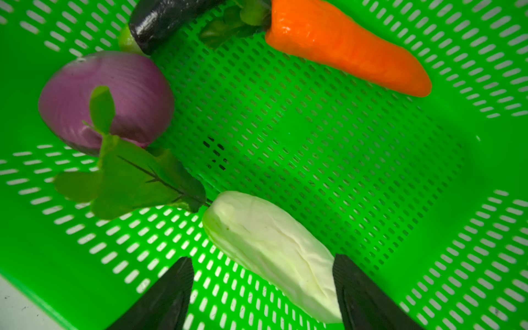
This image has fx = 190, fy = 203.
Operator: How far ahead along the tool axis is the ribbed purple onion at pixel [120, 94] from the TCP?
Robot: About 6.5 centimeters along the axis.
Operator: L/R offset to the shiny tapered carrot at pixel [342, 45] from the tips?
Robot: 6.6 centimeters right.
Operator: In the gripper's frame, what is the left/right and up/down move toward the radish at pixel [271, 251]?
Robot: Move 0.9 centimeters right and 2.6 centimeters down.
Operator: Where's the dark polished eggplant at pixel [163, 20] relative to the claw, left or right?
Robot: Pretty sure it's left.
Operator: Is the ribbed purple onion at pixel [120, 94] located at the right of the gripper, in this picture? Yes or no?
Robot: no
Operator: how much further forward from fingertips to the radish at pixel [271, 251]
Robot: Around 2.9 centimeters forward.
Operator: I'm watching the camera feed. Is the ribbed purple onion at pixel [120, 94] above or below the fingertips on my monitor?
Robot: The ribbed purple onion at pixel [120, 94] appears above the fingertips in the image.
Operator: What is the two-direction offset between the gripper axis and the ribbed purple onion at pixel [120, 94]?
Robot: Move 9.0 centimeters left and 6.9 centimeters up.
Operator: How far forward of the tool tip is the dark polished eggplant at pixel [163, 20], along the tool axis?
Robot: That'd be 11.3 centimeters.
